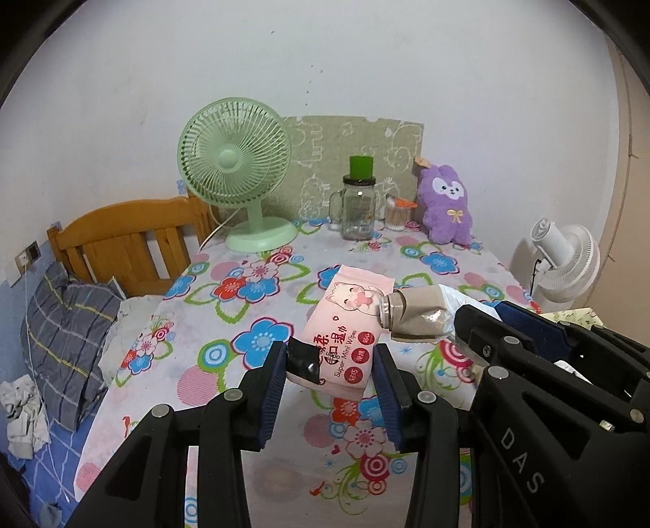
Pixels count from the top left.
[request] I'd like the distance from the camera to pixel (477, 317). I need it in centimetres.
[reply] About 10.2 centimetres.
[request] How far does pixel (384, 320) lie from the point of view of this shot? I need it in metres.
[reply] About 0.129 metres.
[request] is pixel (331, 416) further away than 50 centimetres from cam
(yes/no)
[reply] No.
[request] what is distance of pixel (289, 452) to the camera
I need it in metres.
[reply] About 0.198 metres.
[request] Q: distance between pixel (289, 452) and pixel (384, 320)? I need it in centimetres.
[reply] About 17.0 centimetres.
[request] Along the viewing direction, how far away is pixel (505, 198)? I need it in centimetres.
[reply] About 62.2 centimetres.
